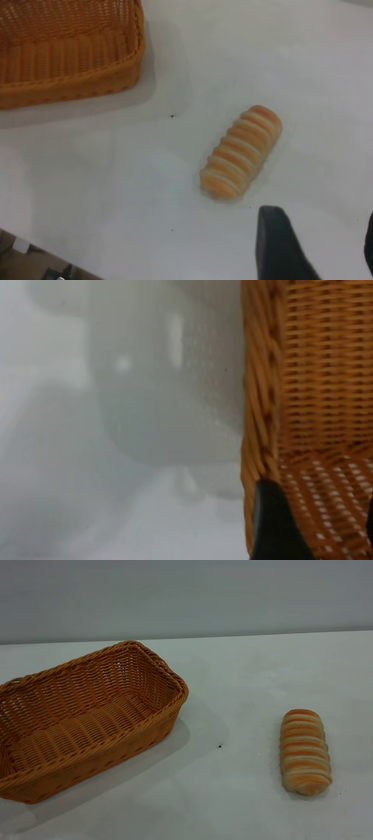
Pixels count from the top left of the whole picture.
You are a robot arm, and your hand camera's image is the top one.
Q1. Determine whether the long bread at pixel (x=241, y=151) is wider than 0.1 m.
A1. no

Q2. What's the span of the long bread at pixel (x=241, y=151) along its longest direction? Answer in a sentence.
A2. I make the long bread at pixel (x=241, y=151) about 0.141 m.

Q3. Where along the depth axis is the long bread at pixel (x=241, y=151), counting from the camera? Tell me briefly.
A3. 0.453 m, roughly.

